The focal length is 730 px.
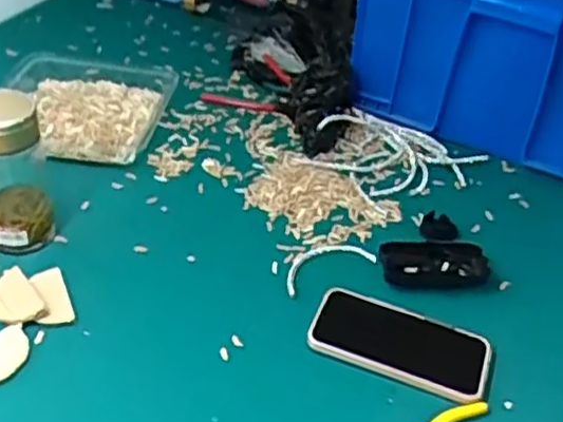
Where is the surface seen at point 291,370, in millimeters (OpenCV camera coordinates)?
(9, 143, 654)

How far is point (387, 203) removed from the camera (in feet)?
2.74

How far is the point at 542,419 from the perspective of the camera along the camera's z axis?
63.3 cm

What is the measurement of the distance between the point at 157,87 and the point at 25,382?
0.49m

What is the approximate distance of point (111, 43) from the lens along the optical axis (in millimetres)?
1100

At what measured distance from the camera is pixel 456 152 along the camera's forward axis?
91.6cm

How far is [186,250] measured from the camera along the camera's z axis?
2.482 ft

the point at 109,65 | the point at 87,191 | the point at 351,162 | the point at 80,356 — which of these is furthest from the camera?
the point at 109,65

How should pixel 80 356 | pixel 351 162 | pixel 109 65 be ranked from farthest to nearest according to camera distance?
pixel 109 65
pixel 351 162
pixel 80 356

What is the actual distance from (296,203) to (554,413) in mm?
345

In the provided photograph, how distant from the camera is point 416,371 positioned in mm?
641

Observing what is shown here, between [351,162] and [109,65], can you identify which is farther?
[109,65]

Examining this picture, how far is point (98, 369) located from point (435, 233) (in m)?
0.37

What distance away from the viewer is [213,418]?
1.992 feet

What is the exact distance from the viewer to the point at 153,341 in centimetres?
67.4

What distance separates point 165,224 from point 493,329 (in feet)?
1.17

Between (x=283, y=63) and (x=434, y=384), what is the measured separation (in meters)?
0.57

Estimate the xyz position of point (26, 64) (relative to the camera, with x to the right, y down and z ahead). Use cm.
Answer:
(-34.4, -19.8, 98.8)

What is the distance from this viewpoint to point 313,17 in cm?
104.8

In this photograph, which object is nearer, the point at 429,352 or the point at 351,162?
the point at 429,352

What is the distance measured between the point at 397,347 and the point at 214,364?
0.17 m

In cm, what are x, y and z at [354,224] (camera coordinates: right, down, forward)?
(8.2, 1.5, 81.3)

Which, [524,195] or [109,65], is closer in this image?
[524,195]
